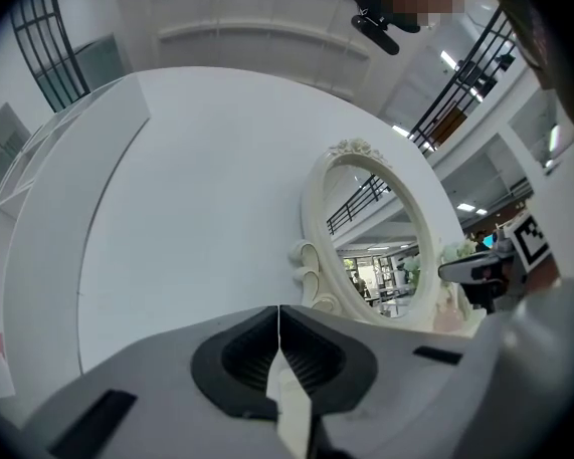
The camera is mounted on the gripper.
depth of the wall @ (204, 193)
Give it in cm. Use a full sentence. Answer: The camera's distance to the wall @ (204, 193) comes out to 40.6 centimeters.
Which one is farther, camera-wise: the point at (354, 159) or the point at (208, 181)? Use a full sentence. Answer: Between the point at (208, 181) and the point at (354, 159), the one that lies farther from the camera is the point at (354, 159).
How much extra distance from the camera does the point at (238, 103) have compared with the point at (190, 120)? Give it in cm. Use a full sentence. Answer: The range offset of the point at (238, 103) beyond the point at (190, 120) is 11.4 centimeters.
